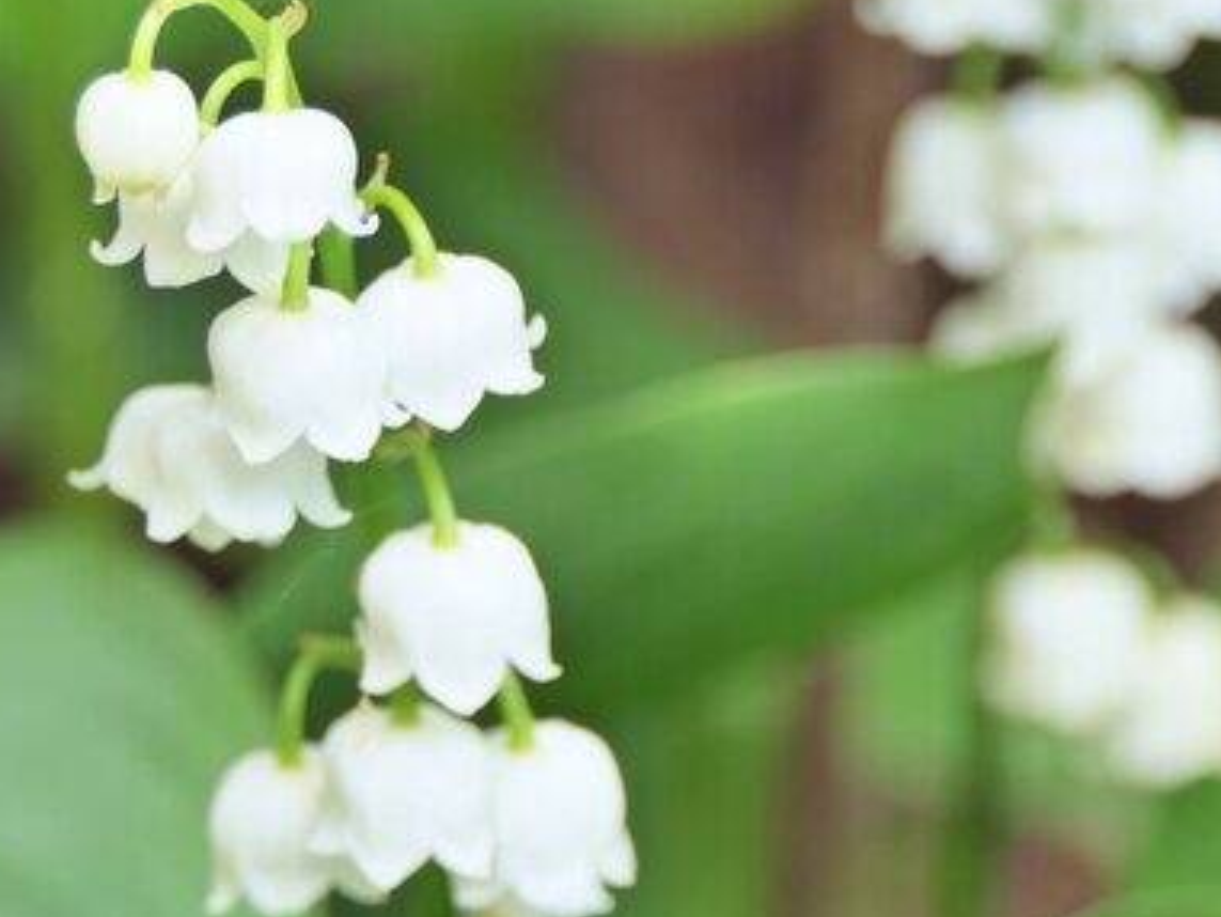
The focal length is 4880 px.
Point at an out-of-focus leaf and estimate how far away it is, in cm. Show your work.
Pixel: (725, 514)
Edges: (251, 617), (1020, 450)
Apparent size = √((1020 - 251)² + (617 - 450)²) = 787 px
Physical size ≈ 4.0 cm
Distance = focal length × physical size / apparent size = 4880 × 4.0 / 787 = 24.8 cm
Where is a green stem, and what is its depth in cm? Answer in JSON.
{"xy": [434, 492], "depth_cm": 18.8}
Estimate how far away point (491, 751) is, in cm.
19.5
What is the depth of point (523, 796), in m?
0.193
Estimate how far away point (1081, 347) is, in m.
0.255
